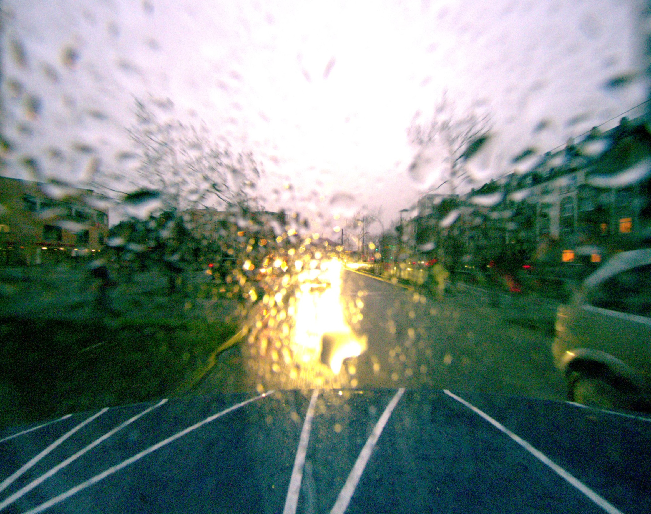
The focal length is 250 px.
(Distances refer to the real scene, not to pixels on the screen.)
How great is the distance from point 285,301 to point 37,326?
6947mm

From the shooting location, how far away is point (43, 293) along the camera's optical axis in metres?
10.2

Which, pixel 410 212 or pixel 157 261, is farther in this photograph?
pixel 157 261

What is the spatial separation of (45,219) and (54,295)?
44.8 meters

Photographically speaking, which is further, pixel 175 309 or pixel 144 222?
pixel 144 222

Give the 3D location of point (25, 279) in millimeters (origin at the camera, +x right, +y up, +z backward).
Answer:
(-19123, -1454, -15386)

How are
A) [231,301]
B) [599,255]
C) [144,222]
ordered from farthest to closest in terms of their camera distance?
[599,255], [144,222], [231,301]

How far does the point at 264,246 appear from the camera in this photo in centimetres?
3379

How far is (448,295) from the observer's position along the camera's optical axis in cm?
1067

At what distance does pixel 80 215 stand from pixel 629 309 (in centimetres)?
6987

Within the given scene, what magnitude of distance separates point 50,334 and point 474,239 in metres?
71.3

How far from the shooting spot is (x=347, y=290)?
1337cm

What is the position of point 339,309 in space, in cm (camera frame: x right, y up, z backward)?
(45, -176, -839)

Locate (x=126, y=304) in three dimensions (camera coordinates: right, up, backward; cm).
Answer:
(-699, -166, -857)

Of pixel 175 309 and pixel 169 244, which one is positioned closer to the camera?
pixel 175 309

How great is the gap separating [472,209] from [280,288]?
63830 mm

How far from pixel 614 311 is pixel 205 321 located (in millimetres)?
7349

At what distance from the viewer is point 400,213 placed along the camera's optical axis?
660 inches

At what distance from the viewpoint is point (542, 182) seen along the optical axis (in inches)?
1734

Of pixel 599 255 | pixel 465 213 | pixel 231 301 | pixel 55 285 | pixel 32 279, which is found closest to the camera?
pixel 231 301

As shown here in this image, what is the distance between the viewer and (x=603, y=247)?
113ft

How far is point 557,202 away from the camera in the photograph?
41.4 m

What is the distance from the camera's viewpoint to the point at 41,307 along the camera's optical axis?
305 inches
